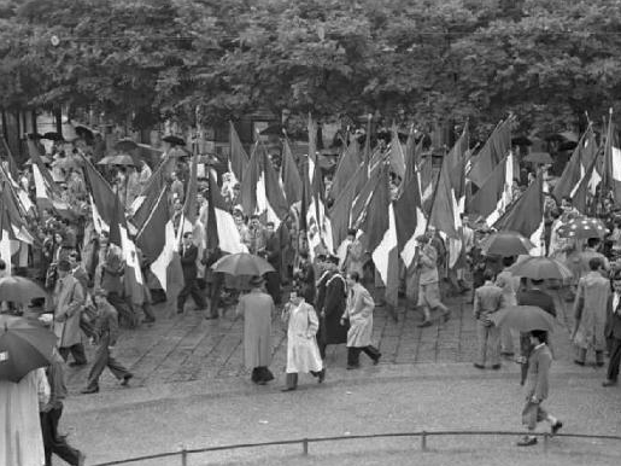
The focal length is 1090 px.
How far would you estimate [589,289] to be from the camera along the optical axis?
15.0 m

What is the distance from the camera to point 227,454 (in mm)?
12115

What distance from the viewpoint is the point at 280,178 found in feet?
73.6

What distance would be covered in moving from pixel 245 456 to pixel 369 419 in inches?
78.5

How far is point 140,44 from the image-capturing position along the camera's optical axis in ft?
110

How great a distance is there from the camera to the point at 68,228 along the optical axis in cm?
1988

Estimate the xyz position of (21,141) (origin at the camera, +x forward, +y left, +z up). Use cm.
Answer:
(4375, 1160, 365)

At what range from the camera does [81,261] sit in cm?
1763

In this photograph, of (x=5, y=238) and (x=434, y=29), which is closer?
(x=5, y=238)

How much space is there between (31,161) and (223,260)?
884 centimetres

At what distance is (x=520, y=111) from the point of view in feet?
101

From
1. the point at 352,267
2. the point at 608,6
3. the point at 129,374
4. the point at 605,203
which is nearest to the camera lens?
the point at 129,374

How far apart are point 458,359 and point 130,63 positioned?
20.2 metres

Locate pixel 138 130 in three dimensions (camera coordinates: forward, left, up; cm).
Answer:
(3819, 604, 357)

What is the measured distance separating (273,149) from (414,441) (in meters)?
23.0

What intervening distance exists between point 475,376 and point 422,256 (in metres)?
3.01

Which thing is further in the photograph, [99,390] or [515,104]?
[515,104]

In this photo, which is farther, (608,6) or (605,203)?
(608,6)

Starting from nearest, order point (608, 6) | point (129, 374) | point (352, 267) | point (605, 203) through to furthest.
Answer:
point (129, 374) → point (352, 267) → point (605, 203) → point (608, 6)

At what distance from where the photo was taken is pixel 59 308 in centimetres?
1523

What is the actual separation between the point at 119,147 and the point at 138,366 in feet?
59.7

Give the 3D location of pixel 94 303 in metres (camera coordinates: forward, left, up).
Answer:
(15.10, 2.99, -0.98)

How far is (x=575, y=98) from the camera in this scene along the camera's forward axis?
3028 centimetres
